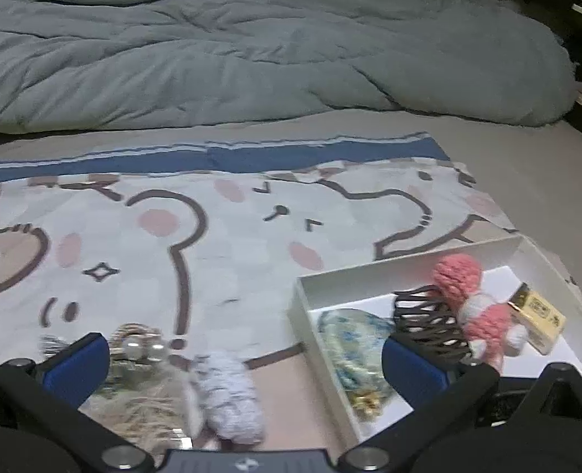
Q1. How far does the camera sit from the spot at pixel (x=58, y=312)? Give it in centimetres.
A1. 33

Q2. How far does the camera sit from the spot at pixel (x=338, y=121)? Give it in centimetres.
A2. 75

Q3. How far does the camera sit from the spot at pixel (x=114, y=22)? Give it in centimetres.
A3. 68

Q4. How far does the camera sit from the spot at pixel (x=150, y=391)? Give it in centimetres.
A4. 27

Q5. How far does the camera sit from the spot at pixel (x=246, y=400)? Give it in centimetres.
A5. 27

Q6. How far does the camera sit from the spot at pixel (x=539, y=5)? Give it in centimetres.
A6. 107

